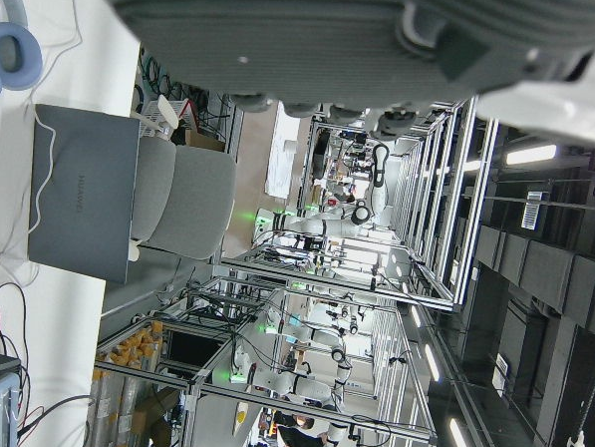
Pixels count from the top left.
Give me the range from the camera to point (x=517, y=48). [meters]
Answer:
Around 0.081 m.
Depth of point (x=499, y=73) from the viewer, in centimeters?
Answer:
Close to 9.0 cm.
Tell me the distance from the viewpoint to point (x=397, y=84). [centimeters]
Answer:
10.8 cm.
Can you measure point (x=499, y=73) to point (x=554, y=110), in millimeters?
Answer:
About 24 mm apart.
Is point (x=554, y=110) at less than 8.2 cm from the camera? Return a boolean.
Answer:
false
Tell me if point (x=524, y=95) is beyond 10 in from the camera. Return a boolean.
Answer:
false
